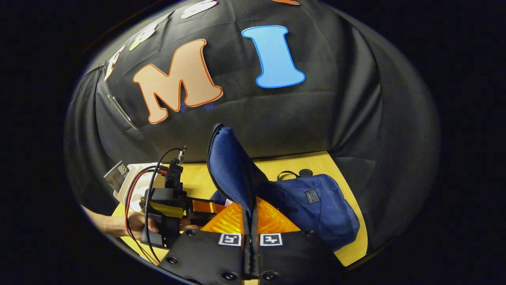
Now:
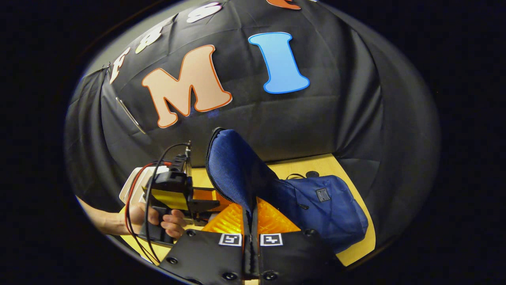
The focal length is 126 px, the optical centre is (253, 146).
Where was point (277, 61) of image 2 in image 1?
[271, 54]
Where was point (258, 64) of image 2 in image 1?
[251, 58]
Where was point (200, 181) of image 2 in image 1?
[190, 180]
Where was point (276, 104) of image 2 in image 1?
[269, 99]
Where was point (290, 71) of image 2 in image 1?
[284, 65]
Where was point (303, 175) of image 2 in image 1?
[296, 172]
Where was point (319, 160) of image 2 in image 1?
[313, 157]
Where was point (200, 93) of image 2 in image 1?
[190, 88]
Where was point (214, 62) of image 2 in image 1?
[205, 56]
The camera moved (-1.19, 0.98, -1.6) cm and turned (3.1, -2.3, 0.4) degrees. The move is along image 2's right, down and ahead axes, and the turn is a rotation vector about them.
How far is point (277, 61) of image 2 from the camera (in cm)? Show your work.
In image 1: (271, 54)
Lens distortion: too large to triangulate
Depth by eye: about 29.5 cm
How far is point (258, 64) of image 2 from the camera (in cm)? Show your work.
In image 1: (251, 58)
Lens distortion: too large to triangulate
Depth by eye: about 30.7 cm
